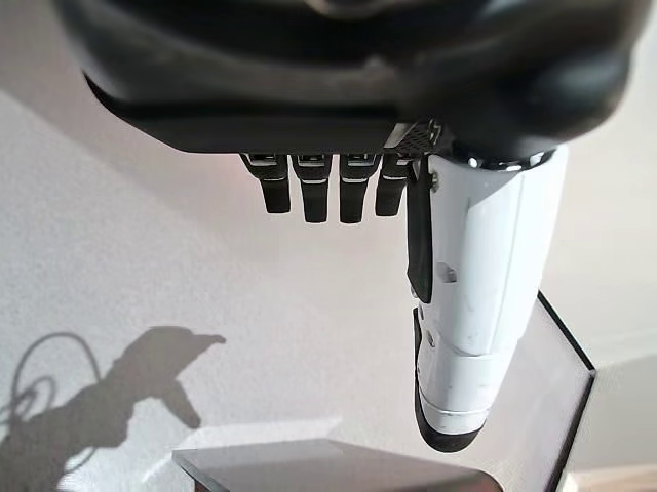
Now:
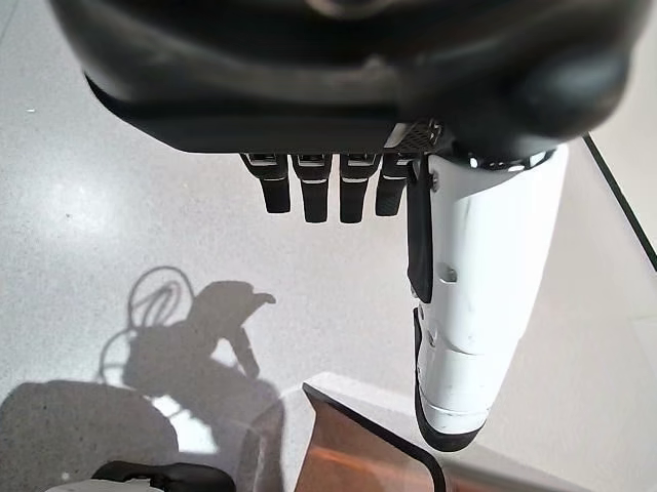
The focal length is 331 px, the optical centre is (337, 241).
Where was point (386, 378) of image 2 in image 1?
[276, 410]
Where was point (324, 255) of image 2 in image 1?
[181, 296]
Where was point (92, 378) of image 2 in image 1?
out of view
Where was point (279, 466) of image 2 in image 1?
out of view
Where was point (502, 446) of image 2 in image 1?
[402, 434]
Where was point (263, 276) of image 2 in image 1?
[100, 340]
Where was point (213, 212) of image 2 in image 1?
[11, 278]
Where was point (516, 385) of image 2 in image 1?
[404, 371]
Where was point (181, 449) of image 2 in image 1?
out of view
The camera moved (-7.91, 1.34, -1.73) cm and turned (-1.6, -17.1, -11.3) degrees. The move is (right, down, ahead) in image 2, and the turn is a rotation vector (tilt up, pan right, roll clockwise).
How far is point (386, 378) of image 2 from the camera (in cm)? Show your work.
Match in image 1: (276, 410)
Lens distortion: small
With the camera's turn undone = (276, 410) rotated by (1.6, 17.1, 11.3) degrees = (345, 390)
Disparity in x = 345 - 386 = -41 px
Pixels from centre = 345 - 337 = 8 px
Depth = (focal length × move right - pixels from centre × move ahead) / disparity = (331 × (-7.91) - 8 × (-1.73)) / (-41) = (-2618.21 - (-13.84)) / (-41) = -2604.37 / (-41) = 63.5 cm
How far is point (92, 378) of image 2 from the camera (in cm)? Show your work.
Match in image 1: out of view, so can't triangulate
Estimated depth ≈ 45.4 cm
